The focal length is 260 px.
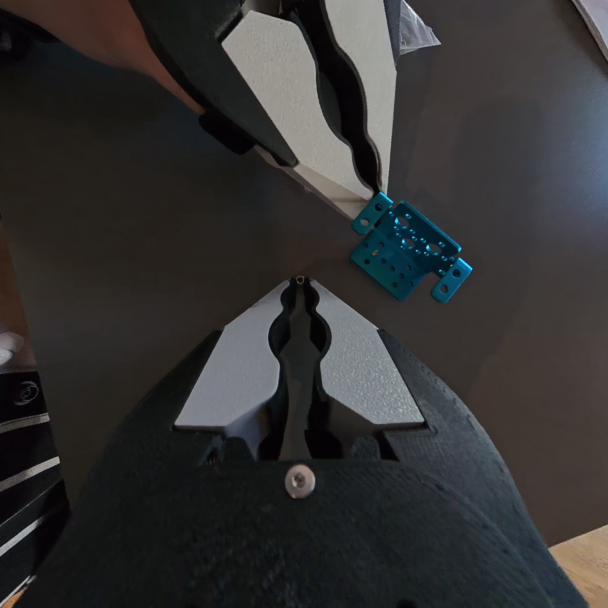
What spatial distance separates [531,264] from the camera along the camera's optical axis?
165mm

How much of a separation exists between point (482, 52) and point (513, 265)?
0.145m

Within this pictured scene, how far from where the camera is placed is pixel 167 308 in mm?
150

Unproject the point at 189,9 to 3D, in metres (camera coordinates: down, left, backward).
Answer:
(-0.080, 0.031, -0.069)

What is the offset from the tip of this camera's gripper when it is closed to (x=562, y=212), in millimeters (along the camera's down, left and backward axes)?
(-47, -172, -15)

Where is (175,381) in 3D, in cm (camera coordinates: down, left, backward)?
(2.3, 3.8, -7.6)

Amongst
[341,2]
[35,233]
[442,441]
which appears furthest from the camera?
[35,233]

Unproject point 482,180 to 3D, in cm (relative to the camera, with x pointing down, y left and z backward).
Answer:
(-8.0, -11.7, -16.6)

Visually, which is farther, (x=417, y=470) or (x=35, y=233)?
(x=35, y=233)

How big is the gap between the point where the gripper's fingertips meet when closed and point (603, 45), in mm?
265

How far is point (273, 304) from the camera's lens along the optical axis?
0.110 metres

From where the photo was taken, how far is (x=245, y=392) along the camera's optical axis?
72mm

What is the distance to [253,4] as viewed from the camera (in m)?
0.090

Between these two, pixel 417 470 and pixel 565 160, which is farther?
pixel 565 160

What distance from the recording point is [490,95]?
170 millimetres

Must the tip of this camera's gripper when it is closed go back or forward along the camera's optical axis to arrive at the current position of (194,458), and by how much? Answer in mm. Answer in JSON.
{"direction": "back", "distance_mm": 96}

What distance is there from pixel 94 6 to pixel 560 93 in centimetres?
26.3

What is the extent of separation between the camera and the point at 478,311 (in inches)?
6.34

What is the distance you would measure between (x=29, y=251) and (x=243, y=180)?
0.129 m

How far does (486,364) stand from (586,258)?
98 mm

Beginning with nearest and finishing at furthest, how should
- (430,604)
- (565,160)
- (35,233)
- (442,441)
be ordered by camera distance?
1. (430,604)
2. (442,441)
3. (35,233)
4. (565,160)

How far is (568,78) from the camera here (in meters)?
0.174

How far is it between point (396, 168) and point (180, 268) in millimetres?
148

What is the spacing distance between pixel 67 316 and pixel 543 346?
28.8 centimetres

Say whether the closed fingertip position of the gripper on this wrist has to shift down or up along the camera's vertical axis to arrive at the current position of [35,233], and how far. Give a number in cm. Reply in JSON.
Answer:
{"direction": "up", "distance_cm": 2.8}

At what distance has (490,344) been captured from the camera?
160 millimetres

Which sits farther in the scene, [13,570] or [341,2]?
[13,570]
